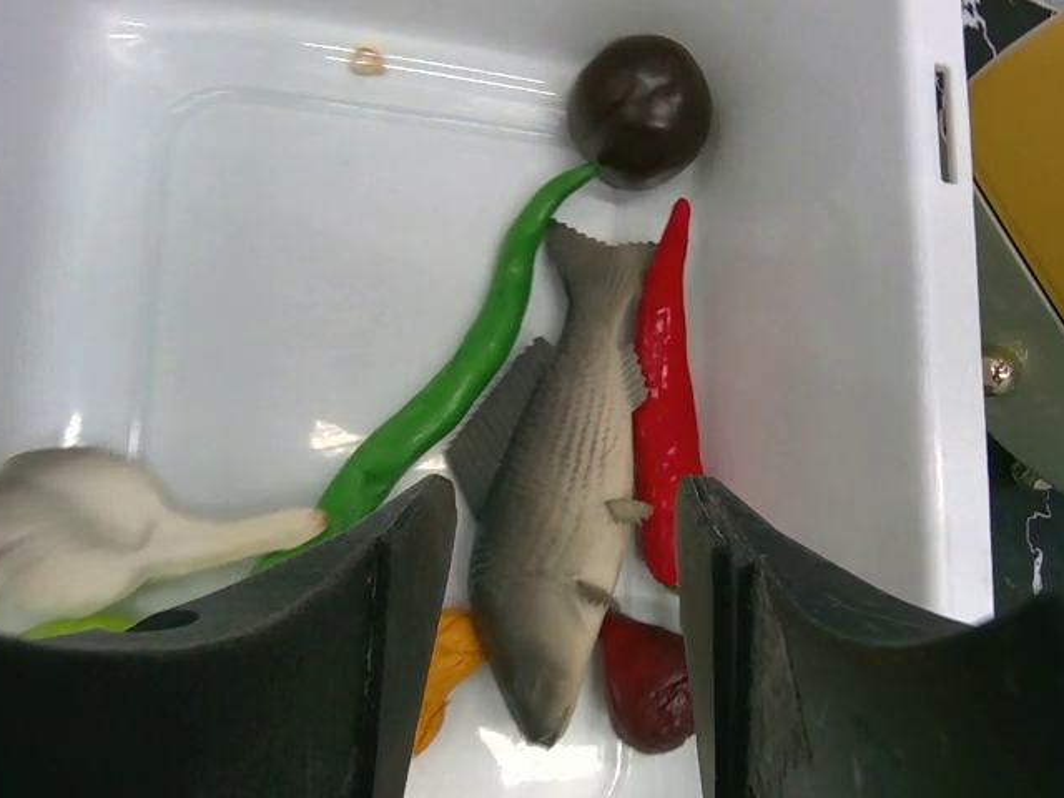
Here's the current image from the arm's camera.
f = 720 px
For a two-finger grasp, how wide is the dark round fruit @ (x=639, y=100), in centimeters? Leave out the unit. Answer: 5.9
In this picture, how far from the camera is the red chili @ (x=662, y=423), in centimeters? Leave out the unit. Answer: 31.2
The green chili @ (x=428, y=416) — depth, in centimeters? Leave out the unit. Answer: 28.7
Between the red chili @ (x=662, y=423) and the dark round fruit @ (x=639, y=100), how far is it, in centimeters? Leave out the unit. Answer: 13.4
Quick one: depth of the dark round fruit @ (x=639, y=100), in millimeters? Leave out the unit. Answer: 293
